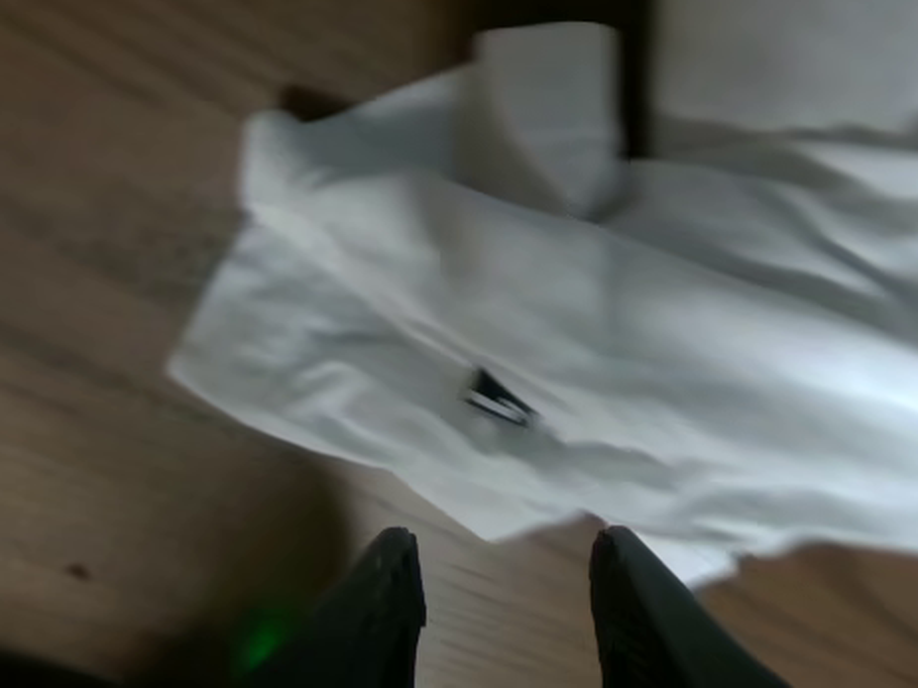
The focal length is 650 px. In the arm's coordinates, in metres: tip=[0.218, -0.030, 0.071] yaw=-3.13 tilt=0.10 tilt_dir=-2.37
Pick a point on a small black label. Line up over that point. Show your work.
Small black label: at (488, 397)
Going straight down, the gripper lands at: (484, 361)
Gap right in the picture ≈ 0.002 m
Gap up in the picture ≈ -0.012 m
Picture right, in the arm's axes = (cos(yaw), sin(yaw)) = (cos(-3.13), sin(-3.13)) = (-1.000, -0.012)
Picture up, in the arm's axes = (-sin(yaw), cos(yaw)) = (0.012, -1.000)
Move = gap right * picture right + gap up * picture up = 0.002 * (-1.000, -0.012) + (-0.012) * (0.012, -1.000) = (-0.002, 0.012) m
Target = tip + move = (0.218, -0.030) + (-0.002, 0.012) = (0.216, -0.018) m
Distance to move = sqrt((-0.002)^2 + 0.012^2) = 0.012 m
Already lined up (within 0.02 m)? 0.012 < 0.02, so yes
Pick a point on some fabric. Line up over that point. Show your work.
Fabric: at (813, 353)
Going straight down, the gripper lands at: (484, 361)
Gap right in the picture ≈ 0.084 m
Gap up in the picture ≈ 0.002 m
Picture right, in the arm's axes = (cos(yaw), sin(yaw)) = (cos(-3.13), sin(-3.13)) = (-1.000, -0.012)
Picture up, in the arm's axes = (-sin(yaw), cos(yaw)) = (0.012, -1.000)
Move = gap right * picture right + gap up * picture up = 0.084 * (-1.000, -0.012) + 0.002 * (0.012, -1.000) = (-0.084, -0.003) m
Target = tip + move = (0.218, -0.030) + (-0.084, -0.003) = (0.134, -0.033) m
Distance to move = sqrt((-0.084)^2 + (-0.003)^2) = 0.084 m
Already lined up (within 0.02 m)? 0.084 >= 0.02, so no
